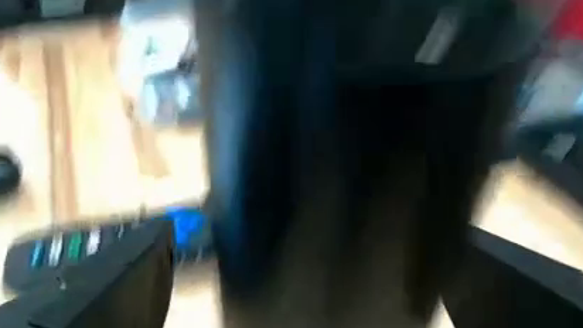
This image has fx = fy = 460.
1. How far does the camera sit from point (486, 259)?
8.6 cm
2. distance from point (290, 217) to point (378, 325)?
3.0 cm
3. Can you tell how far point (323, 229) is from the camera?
7.4 cm
